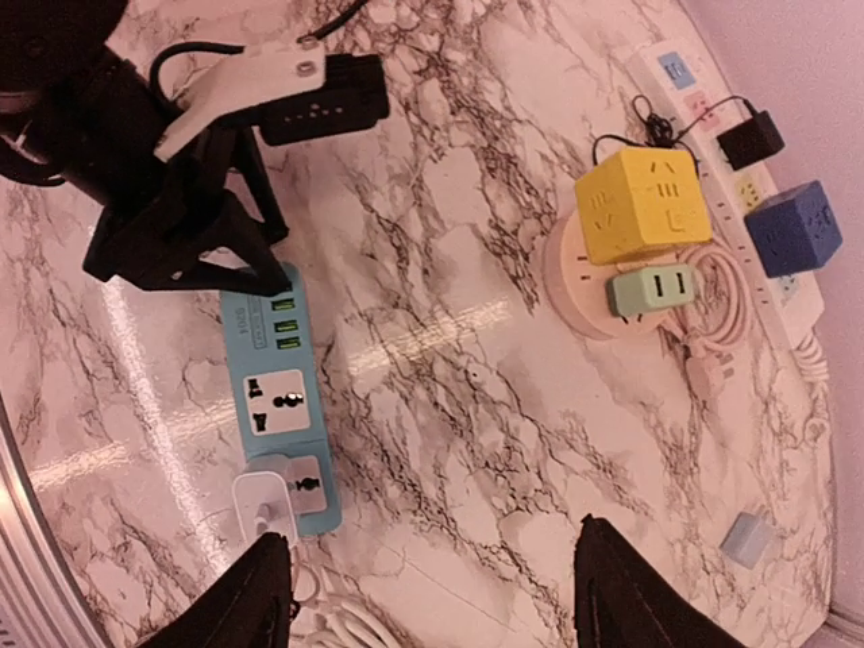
Vertical offset of the blue cube w.r.t. gripper axis, end-effector frame. Use cm. Roughly is fine. Format: JSON Use signs: + is down.
Answer:
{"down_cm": -3}
Vertical offset of the white power strip at pixel x=682, y=81 w.r.t. gripper axis, end-effector frame. Use cm. Roughly is fine. Format: JSON Positive means down.
Answer:
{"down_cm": -13}
how far is the blue cube off the gripper centerline, left or right? Use cm. Roughly is fine. Format: JSON Count left as positive.
Answer:
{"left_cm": -29}
I need to center on the teal plastic power strip at pixel x=267, y=334. Shift left or right? Format: JSON
Answer:
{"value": "left"}
With 60 centimeters more along my pointing direction, would I still be short of the white power strip at pixel x=682, y=81? Format: JSON
Answer:
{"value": false}
how much further does the gripper need to advance to be level with the blue cube
Use cm. Roughly is fine. Format: JSON
Answer:
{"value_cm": 22}
